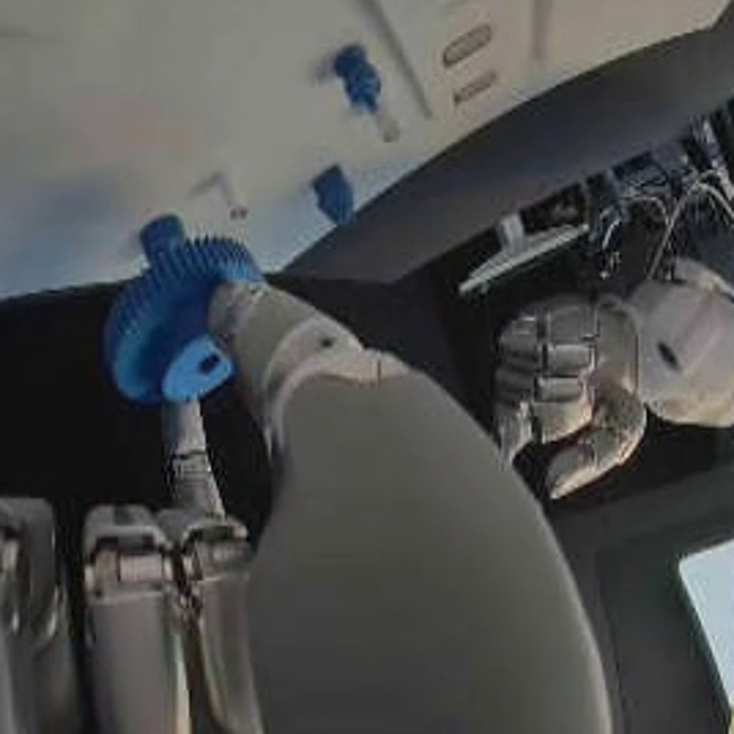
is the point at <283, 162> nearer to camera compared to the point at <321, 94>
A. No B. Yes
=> A
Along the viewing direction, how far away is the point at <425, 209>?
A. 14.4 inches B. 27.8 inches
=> A
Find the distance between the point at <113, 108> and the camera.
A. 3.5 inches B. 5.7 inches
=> A
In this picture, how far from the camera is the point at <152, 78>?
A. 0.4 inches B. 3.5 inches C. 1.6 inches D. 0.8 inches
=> B
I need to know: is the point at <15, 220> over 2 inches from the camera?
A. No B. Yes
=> B
